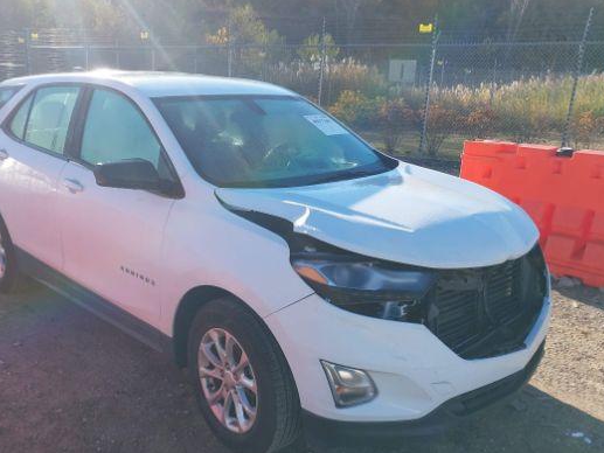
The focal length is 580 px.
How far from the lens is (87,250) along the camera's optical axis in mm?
3530

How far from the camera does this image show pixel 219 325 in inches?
107

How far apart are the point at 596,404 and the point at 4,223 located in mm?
4277

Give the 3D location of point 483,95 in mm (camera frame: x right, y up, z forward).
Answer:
(4692, 3407, 15291)

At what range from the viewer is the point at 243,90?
3873 mm

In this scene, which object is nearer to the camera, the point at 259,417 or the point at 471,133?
the point at 259,417

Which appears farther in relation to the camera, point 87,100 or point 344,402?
point 87,100

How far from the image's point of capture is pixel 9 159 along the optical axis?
4232 millimetres

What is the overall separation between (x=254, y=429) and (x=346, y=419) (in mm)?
507

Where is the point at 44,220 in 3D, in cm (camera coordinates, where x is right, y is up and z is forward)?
(-174, 4, 386)

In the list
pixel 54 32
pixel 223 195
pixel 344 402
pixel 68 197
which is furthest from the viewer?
pixel 54 32

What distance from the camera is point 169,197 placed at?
9.84 feet

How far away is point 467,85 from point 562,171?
1405cm

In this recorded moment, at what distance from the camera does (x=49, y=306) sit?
14.9 feet

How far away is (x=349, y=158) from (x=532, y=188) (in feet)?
8.67

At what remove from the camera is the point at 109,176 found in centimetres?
294

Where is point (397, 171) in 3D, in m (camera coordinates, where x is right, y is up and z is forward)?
(0.61, 0.35, 3.71)

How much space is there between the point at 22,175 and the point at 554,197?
179 inches

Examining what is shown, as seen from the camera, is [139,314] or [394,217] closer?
[394,217]

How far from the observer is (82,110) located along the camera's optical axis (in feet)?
12.3

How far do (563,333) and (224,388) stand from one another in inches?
110

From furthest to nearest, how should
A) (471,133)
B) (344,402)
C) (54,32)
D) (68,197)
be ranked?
(54,32), (471,133), (68,197), (344,402)

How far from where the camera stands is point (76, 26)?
2653 cm
